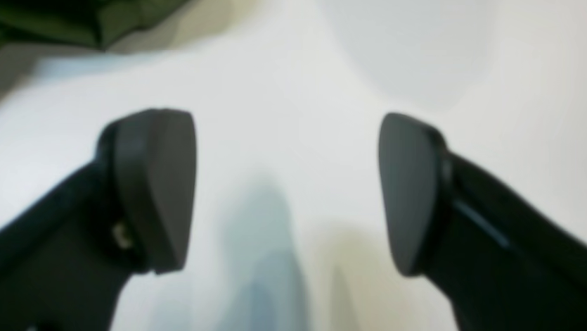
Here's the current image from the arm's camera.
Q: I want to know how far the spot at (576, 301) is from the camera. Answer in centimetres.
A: The spot at (576, 301) sits about 5.4 centimetres away.
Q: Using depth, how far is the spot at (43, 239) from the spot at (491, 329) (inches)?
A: Looks like 3.1 inches.
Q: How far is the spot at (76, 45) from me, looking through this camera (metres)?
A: That's 0.188 metres.
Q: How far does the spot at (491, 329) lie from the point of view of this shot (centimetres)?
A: The camera is 6.9 centimetres from the spot at (491, 329).
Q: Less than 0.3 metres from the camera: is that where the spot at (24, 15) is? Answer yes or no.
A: Yes
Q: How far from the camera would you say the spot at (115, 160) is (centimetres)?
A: Somewhere near 7.3 centimetres.
